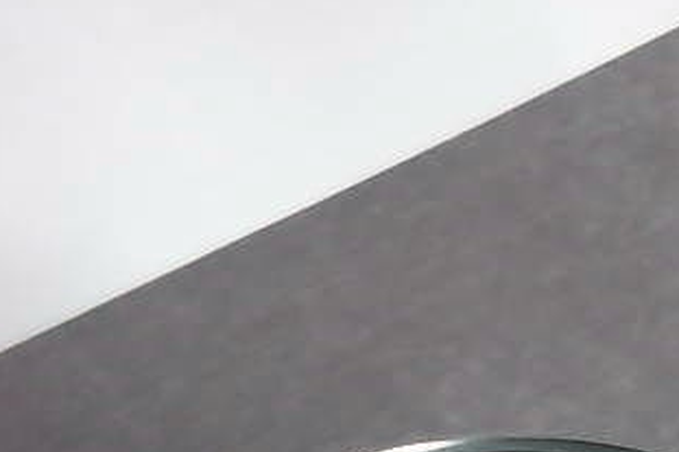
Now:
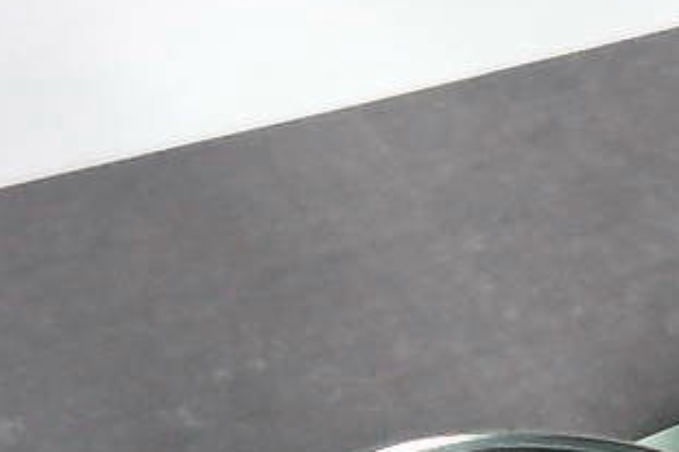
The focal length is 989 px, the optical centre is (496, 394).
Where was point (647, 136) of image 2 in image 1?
[389, 301]
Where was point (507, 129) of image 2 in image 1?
[235, 325]
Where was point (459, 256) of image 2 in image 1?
out of view
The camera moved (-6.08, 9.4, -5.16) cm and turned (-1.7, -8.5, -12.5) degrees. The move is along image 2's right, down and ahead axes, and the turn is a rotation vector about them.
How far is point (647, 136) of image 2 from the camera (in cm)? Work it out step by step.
Same point in image 1: (389, 301)
Lens distortion: small
Corrected for the turn = (389, 301) rotated by (1.7, 8.5, 12.5) degrees = (561, 267)
Shift in y = 267 - 136 = 131 px
Pixels from centre = 267 - 394 = -127 px
Depth = (focal length · move down - pixels from centre · move ahead) / shift = (989 · 9.4 - (-127) · (-5.16)) / 131 = (9296.6 - 655.32) / 131 = 8641.28 / 131 = 66.0 cm
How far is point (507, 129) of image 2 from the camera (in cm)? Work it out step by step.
Same point in image 1: (235, 325)
Lens distortion: small
Corrected for the turn = (235, 325) rotated by (1.7, 8.5, 12.5) degrees = (409, 260)
Shift in y = 260 - 129 = 131 px
Pixels from centre = 260 - 394 = -134 px
Depth = (focal length · move down - pixels from centre · move ahead) / shift = (989 · 9.4 - (-134) · (-5.16)) / 131 = (9296.6 - 691.44) / 131 = 8605.16 / 131 = 65.7 cm
